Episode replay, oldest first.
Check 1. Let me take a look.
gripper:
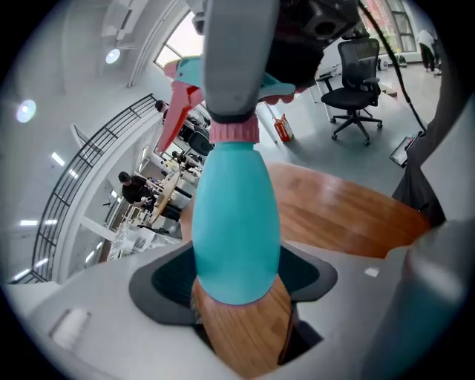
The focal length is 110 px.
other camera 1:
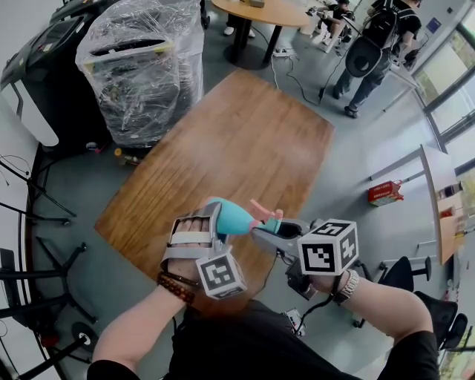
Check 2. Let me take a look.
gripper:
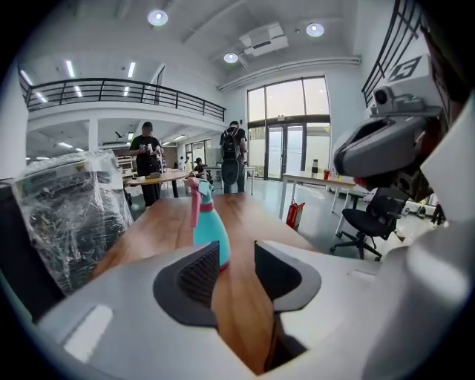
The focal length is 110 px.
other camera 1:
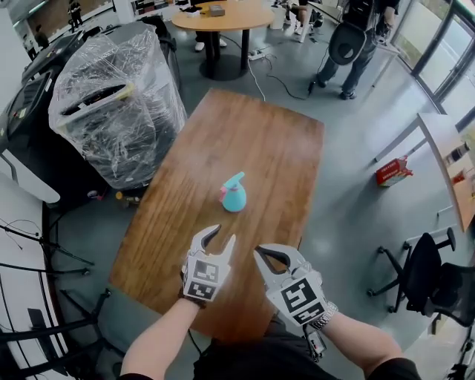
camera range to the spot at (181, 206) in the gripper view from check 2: 20.8 in
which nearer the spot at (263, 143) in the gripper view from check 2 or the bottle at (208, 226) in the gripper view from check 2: The bottle at (208, 226) in the gripper view from check 2
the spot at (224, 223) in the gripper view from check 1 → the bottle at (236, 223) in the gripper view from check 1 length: 0.3 in
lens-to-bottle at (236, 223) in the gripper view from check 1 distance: 3.0 in
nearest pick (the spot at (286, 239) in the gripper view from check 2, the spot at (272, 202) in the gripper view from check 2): The spot at (286, 239) in the gripper view from check 2
